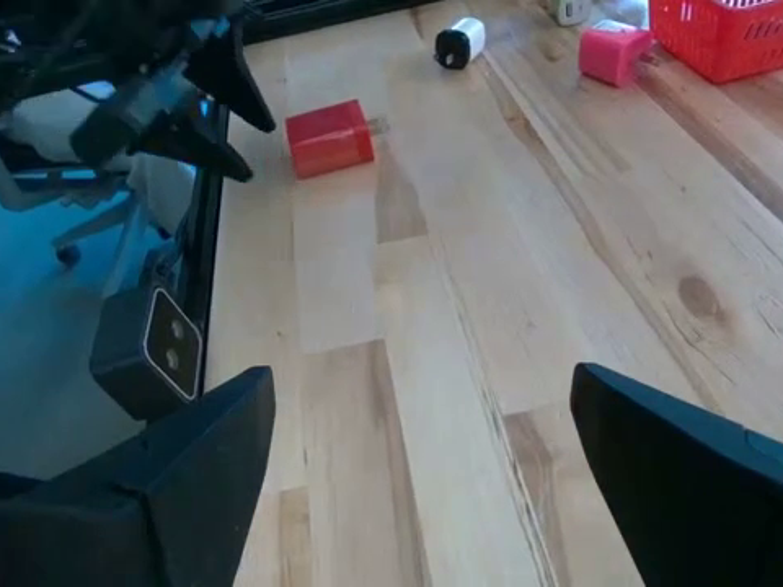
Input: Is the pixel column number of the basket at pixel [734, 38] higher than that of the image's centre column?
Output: yes
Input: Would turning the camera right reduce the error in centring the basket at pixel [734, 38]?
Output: yes
